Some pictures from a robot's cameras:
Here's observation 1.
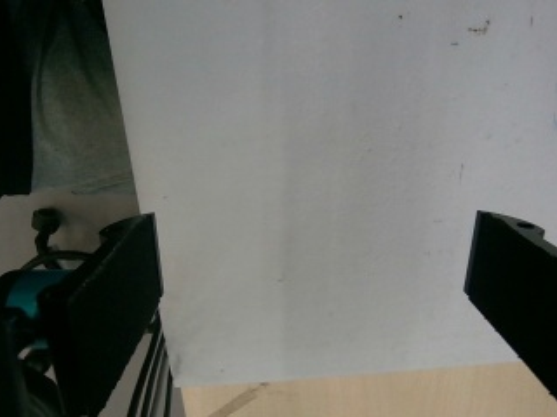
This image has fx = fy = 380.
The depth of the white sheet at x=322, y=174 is 27.6 cm.
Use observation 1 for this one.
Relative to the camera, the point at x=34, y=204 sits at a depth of 102.4 cm.
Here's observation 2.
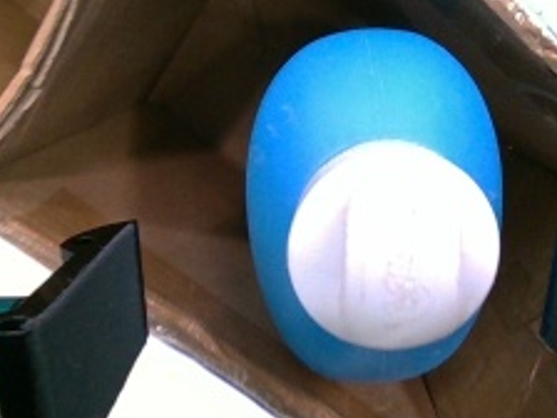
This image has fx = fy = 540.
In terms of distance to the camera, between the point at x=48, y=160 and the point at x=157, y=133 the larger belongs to the point at x=157, y=133.
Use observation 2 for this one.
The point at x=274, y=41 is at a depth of 25.6 cm.
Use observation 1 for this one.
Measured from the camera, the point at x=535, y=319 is 8.0 cm away.
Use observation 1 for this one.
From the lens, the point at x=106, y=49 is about 35.0 cm away.
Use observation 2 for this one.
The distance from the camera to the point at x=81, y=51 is 12.2 cm.
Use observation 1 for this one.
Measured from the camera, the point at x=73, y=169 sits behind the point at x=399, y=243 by 6.8 cm.
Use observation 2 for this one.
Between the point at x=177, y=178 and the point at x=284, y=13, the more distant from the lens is the point at x=284, y=13.
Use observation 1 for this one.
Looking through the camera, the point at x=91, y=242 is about 106.7 cm away.
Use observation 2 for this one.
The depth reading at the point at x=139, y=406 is 33.8 cm.
